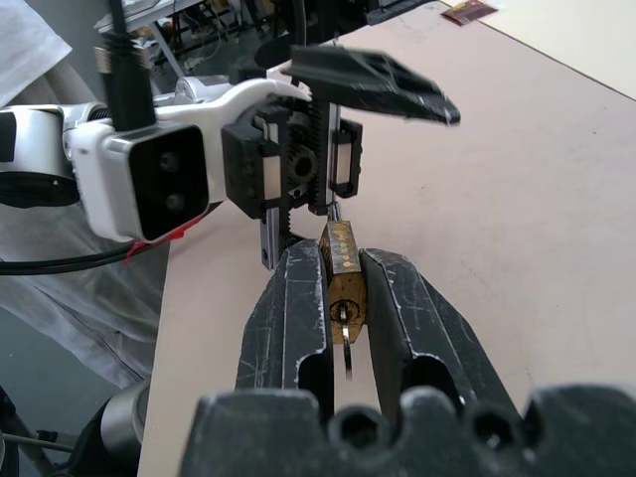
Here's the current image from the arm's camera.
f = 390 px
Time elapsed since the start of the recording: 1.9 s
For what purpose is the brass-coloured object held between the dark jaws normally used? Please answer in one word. Locking
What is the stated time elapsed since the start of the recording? The stated elapsed time is 1.9 seconds.
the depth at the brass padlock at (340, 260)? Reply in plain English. Approximately 92 mm.
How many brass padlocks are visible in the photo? There is one brass padlock visible.
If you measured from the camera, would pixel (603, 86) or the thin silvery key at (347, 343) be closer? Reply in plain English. The thin silvery key at (347, 343) sits closer.
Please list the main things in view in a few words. Robot arm, grippers, camera, padlock, key, table, cables
